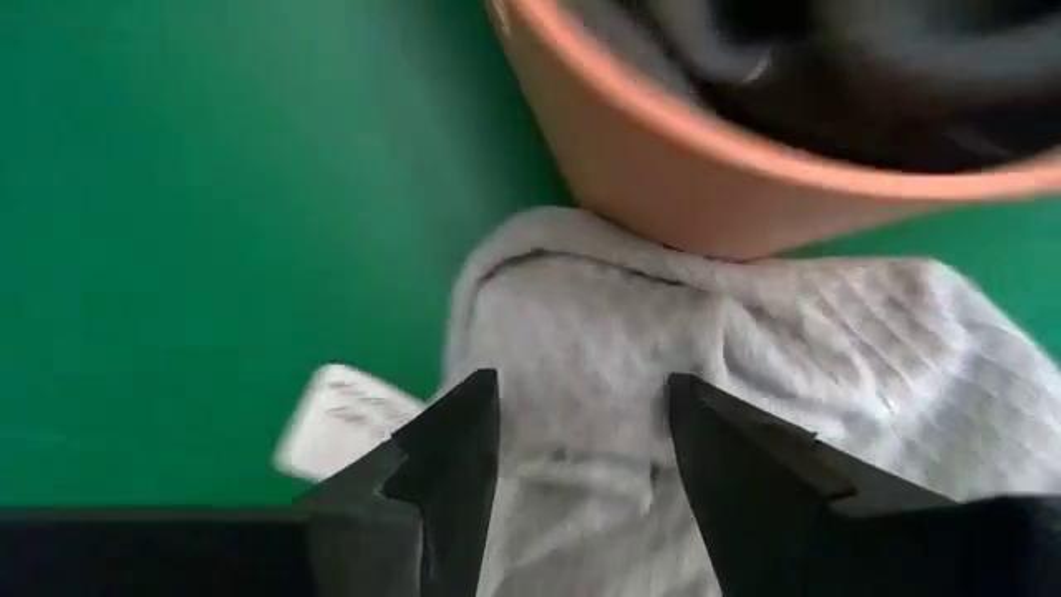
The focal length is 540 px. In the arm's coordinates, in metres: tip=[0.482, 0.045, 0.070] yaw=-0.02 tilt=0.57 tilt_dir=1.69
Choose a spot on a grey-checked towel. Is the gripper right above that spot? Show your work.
Grey-checked towel: pixel (867, 347)
Going straight down, the gripper lands at: (588, 393)
Gap right in the picture: about 0.069 m
Gap up in the picture: about 0.011 m
Picture right, in the arm's axes = (cos(yaw), sin(yaw)) = (cos(-0.02), sin(-0.02)) = (1.000, -0.020)
Picture up, in the arm's axes = (-sin(yaw), cos(yaw)) = (0.020, 1.000)
Move = gap right * picture right + gap up * picture up = 0.069 * (1.000, -0.020) + 0.011 * (0.020, 1.000) = (0.069, 0.010) m
New position = tip + move = (0.482, 0.045) + (0.069, 0.010) = (0.551, 0.055) m
Distance to move = sqrt(0.069^2 + 0.010^2) = 0.070 m
Lined up (within 0.02 m)? 0.070 >= 0.02, so no
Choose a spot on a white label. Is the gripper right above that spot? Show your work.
White label: pixel (355, 408)
Going straight down, the gripper lands at: (588, 393)
Gap right in the picture: about -0.074 m
Gap up in the picture: about -0.003 m
Picture right, in the arm's axes = (cos(yaw), sin(yaw)) = (cos(-0.02), sin(-0.02)) = (1.000, -0.020)
Picture up, in the arm's axes = (-sin(yaw), cos(yaw)) = (0.020, 1.000)
Move = gap right * picture right + gap up * picture up = -0.074 * (1.000, -0.020) + (-0.003) * (0.020, 1.000) = (-0.074, -0.002) m
New position = tip + move = (0.482, 0.045) + (-0.074, -0.002) = (0.408, 0.043) m
Distance to move = sqrt((-0.074)^2 + (-0.002)^2) = 0.074 m
Lined up (within 0.02 m)? 0.074 >= 0.02, so no
